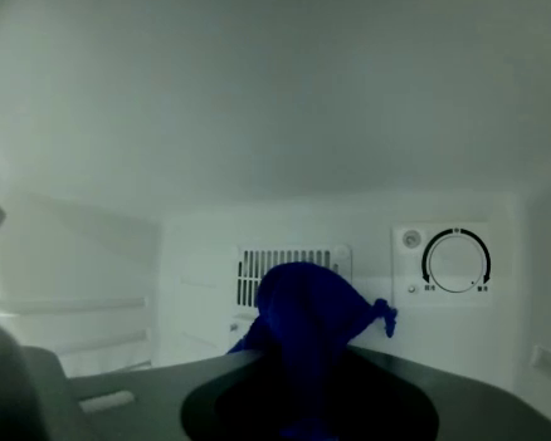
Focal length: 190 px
When the spot at pixel (444, 241) and the spot at pixel (284, 87) are compared by camera distance, the farther is the spot at pixel (444, 241).
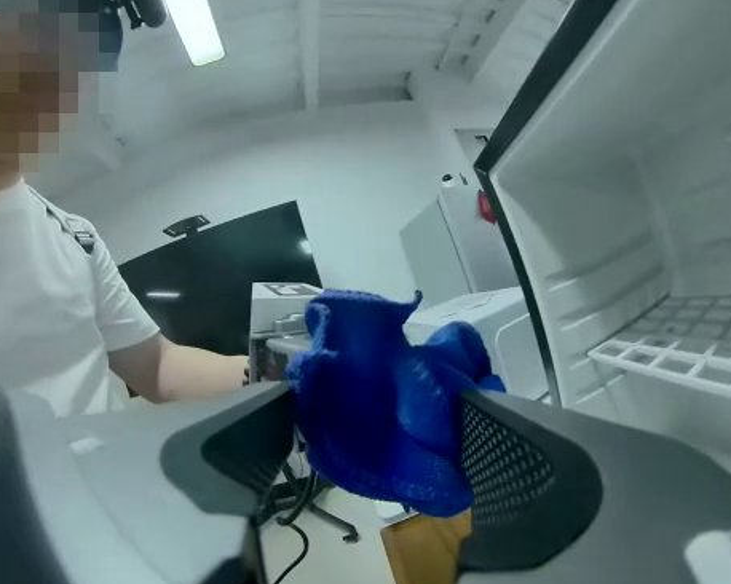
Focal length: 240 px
When the spot at pixel (578, 201) and the spot at pixel (371, 203) are compared by camera distance, the farther is the spot at pixel (371, 203).
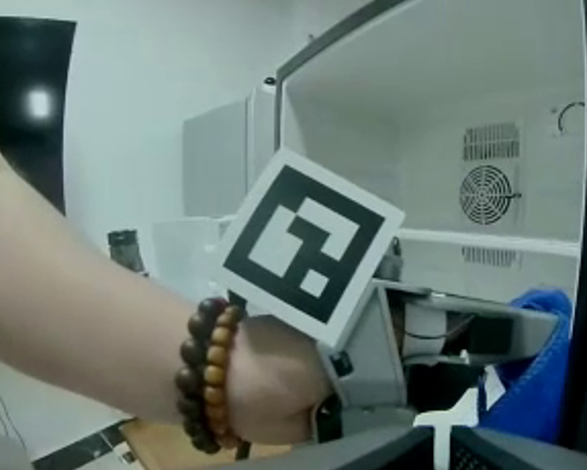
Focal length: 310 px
When the spot at pixel (199, 270) and the spot at pixel (226, 260) are compared by camera distance, the farther is the spot at pixel (199, 270).
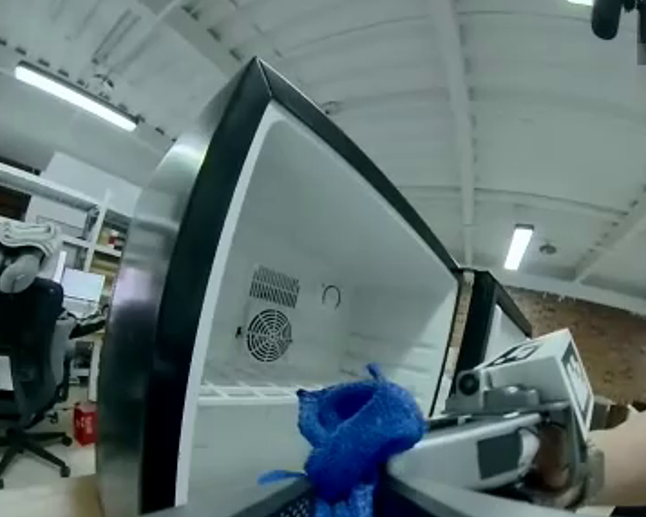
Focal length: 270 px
When the spot at pixel (478, 478) and the spot at pixel (234, 394) are compared by camera distance, the farther is the spot at pixel (234, 394).
